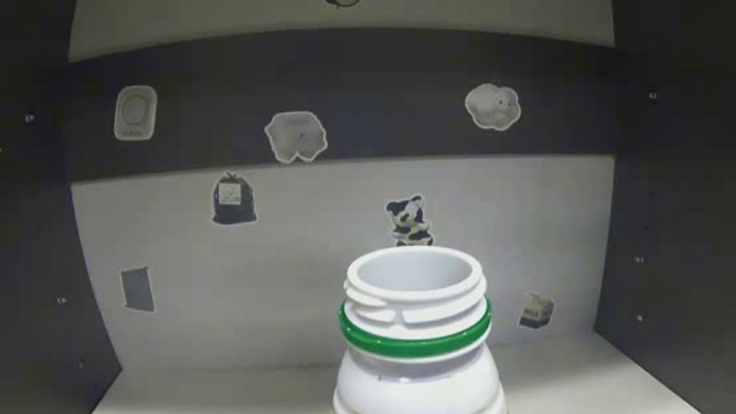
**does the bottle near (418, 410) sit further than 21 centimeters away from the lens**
no

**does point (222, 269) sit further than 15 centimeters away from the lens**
yes

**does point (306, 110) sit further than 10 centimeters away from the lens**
yes

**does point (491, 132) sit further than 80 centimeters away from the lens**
no

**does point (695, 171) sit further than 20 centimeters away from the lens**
yes

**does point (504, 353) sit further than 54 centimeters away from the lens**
no

